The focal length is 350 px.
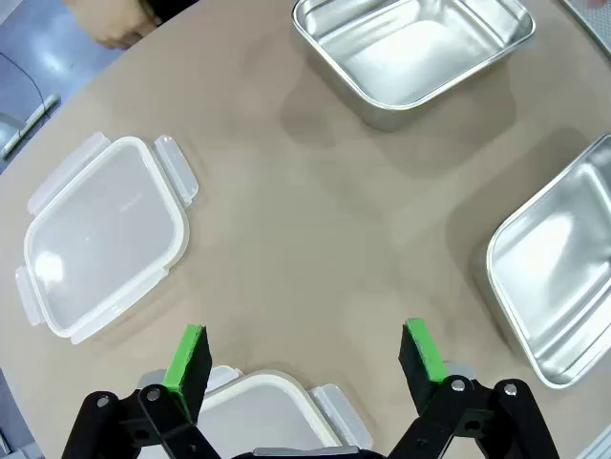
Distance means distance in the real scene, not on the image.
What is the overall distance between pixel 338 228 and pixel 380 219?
32 mm

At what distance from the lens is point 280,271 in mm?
255

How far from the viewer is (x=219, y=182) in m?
0.268

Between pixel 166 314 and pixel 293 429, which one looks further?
pixel 166 314

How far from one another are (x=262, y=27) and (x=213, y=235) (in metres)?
0.198

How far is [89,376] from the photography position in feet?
0.859

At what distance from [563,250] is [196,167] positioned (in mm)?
313

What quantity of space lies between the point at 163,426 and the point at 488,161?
0.900 feet

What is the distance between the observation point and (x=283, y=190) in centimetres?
26.1

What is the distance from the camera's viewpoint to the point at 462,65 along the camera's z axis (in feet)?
0.847

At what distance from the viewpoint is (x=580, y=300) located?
222 millimetres

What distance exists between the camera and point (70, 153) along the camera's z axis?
0.956ft

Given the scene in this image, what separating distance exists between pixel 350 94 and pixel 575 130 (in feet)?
0.718

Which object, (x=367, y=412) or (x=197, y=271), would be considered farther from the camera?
(x=197, y=271)

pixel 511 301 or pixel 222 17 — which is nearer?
pixel 511 301

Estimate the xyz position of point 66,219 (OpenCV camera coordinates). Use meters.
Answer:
(-0.230, -0.015, 0.279)

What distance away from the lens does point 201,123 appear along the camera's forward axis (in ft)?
0.905

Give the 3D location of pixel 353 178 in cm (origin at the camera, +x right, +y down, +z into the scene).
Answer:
(3.6, -4.2, 25.7)

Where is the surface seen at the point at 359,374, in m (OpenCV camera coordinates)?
(0.040, 0.103, 0.240)

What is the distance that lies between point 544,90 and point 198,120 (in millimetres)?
319

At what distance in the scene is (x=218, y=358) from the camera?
0.252m
